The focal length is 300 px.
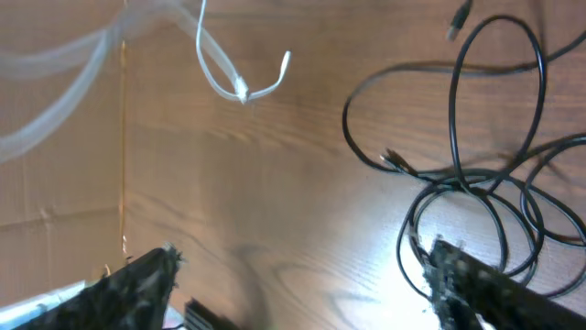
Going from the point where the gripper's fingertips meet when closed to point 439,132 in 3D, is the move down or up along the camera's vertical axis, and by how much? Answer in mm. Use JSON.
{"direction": "up", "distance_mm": 71}

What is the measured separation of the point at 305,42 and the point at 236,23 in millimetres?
163

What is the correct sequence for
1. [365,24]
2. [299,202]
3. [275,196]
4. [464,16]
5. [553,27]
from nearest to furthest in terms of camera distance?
[553,27] < [464,16] < [365,24] < [299,202] < [275,196]

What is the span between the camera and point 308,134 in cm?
45.3

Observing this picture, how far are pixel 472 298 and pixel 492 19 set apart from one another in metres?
0.334

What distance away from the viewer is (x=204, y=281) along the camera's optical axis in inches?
25.43

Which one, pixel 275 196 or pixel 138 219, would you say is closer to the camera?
pixel 275 196

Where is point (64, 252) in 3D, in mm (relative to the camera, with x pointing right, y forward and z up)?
(-598, 780, -236)

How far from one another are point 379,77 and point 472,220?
0.657 ft

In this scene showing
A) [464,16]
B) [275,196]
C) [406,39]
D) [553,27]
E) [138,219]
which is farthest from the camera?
[138,219]

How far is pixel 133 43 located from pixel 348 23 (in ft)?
2.053

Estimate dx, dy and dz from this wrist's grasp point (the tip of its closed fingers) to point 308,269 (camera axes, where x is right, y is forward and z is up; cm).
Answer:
(2.9, 37.6, -13.3)

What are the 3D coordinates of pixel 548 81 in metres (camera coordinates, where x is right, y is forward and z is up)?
(0.244, 0.279, 0.078)

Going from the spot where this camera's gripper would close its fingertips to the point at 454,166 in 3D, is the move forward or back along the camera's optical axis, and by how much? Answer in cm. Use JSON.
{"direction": "forward", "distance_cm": 23.8}

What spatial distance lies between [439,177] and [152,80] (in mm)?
673

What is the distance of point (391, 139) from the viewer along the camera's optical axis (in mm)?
374

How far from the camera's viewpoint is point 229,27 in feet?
1.781

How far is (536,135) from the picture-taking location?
28.7cm

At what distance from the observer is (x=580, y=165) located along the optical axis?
0.270 m

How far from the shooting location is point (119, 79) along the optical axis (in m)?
0.810

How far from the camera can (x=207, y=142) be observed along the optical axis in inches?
23.83

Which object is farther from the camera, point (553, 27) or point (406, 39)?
point (406, 39)

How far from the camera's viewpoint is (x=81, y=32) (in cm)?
72.4

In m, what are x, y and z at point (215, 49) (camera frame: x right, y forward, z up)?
(-0.144, 0.571, 0.219)

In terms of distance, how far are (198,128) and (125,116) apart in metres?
0.339

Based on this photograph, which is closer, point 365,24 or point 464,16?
point 464,16

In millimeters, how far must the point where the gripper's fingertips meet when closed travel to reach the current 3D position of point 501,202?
305
